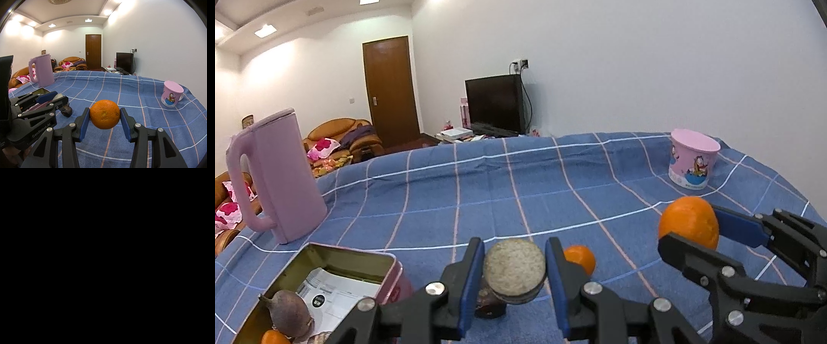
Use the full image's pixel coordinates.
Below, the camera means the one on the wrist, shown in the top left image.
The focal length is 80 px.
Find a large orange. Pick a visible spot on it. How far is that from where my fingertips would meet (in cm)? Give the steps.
Where the fingertips would meet: pixel (105, 110), depth ≈ 12.9 cm
Large orange: pixel (104, 114), depth ≈ 10.1 cm
Ahead = object depth - fingertip depth = 10.1 - 12.9 = -2.8 cm
Right of the fingertips ≈ 0.0 cm
Down from the fingertips ≈ -0.3 cm
Straight-line distance = √(ahead² + right² + down²) = √((-2.8)² + 0.0² + (-0.3)²) = 2.8 cm
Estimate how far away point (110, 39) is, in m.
2.749
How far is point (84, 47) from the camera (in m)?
3.754
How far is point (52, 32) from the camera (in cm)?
282.6
